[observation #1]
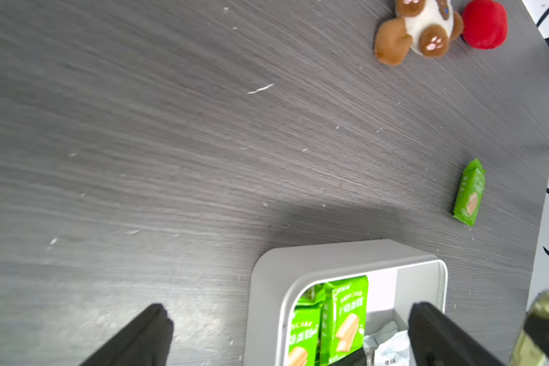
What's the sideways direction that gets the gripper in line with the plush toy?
Right
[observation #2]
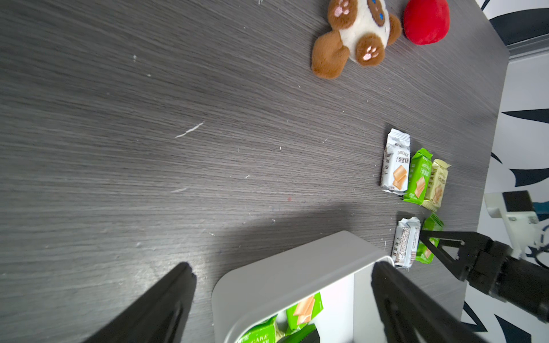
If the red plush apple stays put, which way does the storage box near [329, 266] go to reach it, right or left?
Right
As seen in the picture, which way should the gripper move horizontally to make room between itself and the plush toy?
Left
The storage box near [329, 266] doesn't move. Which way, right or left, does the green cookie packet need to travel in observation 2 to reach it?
Left
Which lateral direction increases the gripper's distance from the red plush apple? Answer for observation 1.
Left
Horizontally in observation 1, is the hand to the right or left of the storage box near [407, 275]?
Left
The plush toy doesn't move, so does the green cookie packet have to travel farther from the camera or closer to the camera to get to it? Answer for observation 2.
Closer
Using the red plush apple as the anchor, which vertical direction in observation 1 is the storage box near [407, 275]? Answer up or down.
Down
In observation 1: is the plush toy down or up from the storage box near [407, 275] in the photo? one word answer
Up
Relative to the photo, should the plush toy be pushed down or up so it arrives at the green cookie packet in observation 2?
Down
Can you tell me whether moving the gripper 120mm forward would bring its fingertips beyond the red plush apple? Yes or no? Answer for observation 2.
No
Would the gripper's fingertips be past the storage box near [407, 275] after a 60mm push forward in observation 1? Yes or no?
No
